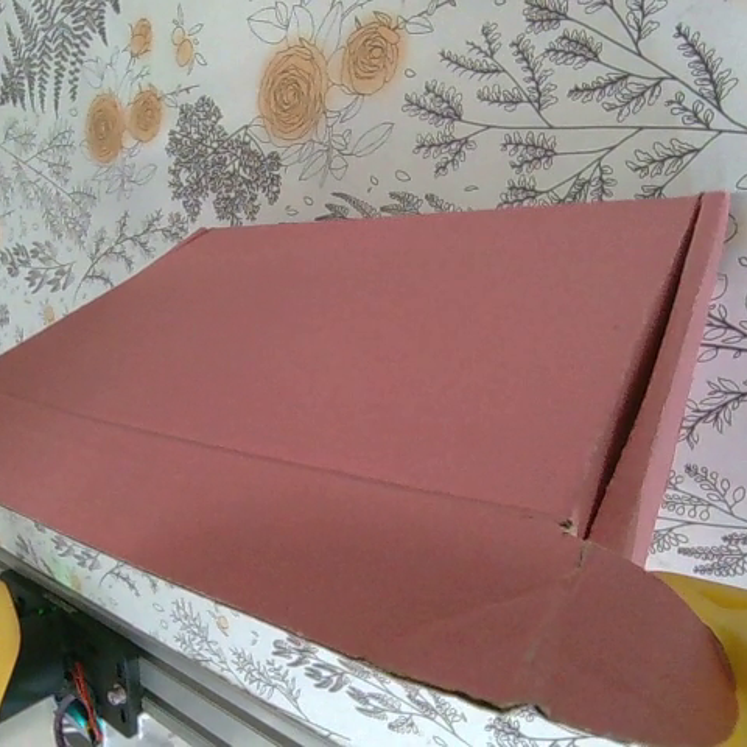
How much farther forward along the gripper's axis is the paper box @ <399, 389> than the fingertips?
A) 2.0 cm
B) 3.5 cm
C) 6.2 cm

B

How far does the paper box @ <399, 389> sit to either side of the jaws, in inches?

right: 0.6 in

